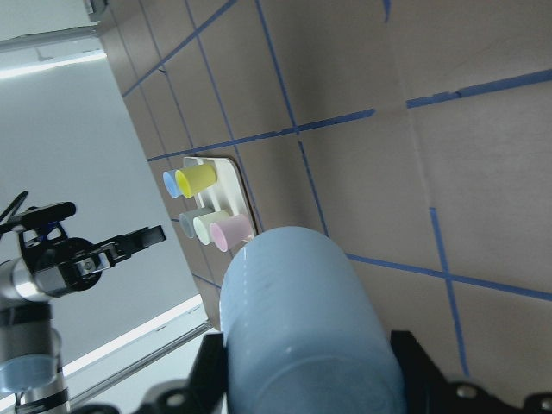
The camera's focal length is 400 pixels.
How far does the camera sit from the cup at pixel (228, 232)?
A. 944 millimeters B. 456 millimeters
A

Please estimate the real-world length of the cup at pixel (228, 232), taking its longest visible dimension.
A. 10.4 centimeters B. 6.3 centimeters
A

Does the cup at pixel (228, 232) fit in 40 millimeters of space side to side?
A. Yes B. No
B

